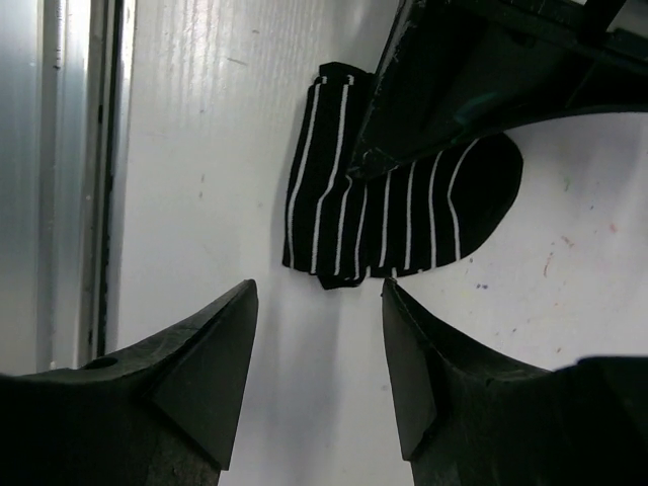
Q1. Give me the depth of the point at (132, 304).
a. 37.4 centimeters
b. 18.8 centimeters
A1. b

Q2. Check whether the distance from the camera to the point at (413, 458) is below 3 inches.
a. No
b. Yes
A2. a

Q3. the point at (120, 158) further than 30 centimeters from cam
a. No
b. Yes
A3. a

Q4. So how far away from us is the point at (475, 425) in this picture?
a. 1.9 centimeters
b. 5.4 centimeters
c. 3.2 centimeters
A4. b

